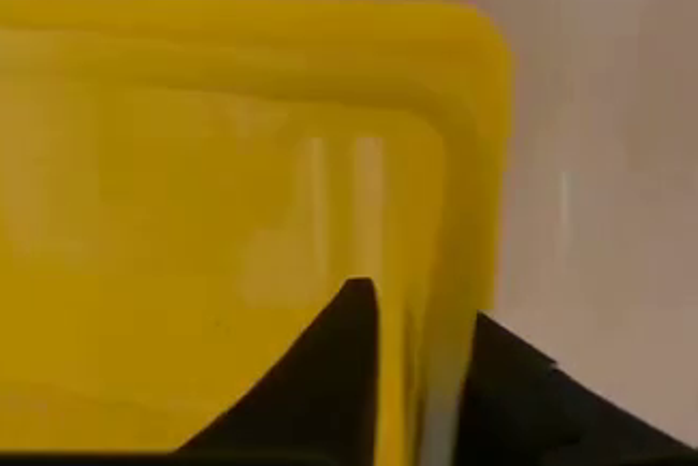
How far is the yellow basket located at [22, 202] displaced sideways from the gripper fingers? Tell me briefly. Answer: Roughly 82 mm to the left for the yellow basket.
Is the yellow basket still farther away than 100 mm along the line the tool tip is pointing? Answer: nope
